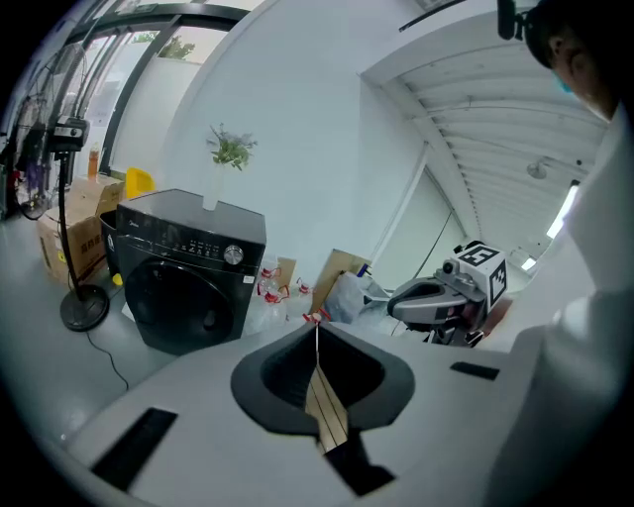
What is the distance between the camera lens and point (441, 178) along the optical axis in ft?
5.966

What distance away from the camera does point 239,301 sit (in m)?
0.570

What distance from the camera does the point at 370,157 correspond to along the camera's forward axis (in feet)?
4.094

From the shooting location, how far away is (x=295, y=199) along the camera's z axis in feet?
3.860

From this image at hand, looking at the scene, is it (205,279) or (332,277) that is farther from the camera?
(332,277)

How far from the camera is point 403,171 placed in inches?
57.45

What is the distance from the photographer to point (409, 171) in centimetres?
148.7

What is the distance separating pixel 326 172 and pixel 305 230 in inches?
20.89

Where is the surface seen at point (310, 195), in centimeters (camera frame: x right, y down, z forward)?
(-5.6, -48.0, 120.8)

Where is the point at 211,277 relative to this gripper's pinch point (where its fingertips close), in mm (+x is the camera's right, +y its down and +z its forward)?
(-393, 39, 365)

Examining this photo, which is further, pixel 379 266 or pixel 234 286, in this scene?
pixel 379 266

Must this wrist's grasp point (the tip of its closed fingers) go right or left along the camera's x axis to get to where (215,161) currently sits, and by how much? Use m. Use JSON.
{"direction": "left", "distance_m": 0.429}

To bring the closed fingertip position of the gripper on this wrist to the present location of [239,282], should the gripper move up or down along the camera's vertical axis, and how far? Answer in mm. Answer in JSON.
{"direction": "down", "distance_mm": 63}

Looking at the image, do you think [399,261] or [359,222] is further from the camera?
[399,261]

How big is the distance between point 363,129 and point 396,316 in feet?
5.066

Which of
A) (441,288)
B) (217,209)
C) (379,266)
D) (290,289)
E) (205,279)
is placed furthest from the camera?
(379,266)

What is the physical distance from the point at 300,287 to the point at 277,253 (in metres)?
0.372

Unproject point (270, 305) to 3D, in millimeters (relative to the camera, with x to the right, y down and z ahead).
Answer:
(-255, 292, 776)

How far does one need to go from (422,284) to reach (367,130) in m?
1.508

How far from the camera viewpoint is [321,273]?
1616mm

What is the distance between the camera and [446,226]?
2.554 metres

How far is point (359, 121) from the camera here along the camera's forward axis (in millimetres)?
1050

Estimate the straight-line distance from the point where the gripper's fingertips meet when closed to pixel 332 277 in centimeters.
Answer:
160.1

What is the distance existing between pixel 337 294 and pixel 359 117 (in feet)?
5.824

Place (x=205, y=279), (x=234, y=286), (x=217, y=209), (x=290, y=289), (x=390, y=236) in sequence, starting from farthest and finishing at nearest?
(x=390, y=236) > (x=290, y=289) > (x=217, y=209) > (x=234, y=286) > (x=205, y=279)

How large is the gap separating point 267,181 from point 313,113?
0.656 meters

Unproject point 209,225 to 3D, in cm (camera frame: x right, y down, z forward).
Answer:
(-37.3, -9.5, 44.9)
